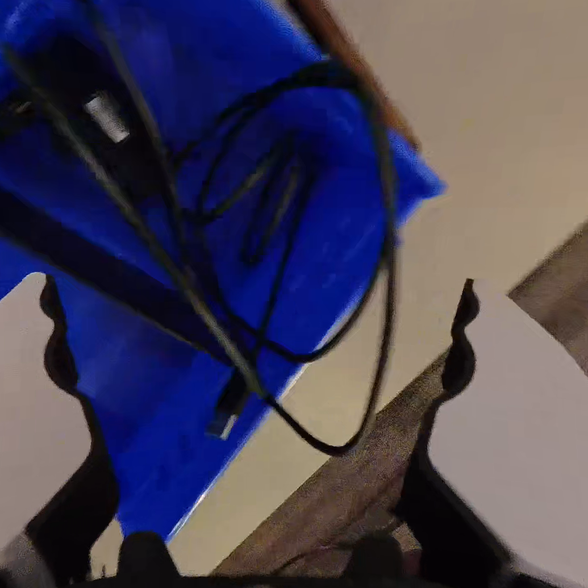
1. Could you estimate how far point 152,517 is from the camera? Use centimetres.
28.1
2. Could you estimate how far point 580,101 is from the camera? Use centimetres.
35.8
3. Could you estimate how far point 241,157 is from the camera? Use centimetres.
29.5
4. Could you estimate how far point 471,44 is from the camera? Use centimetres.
31.7
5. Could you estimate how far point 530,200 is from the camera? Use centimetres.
37.7
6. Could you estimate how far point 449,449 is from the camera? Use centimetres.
7.6
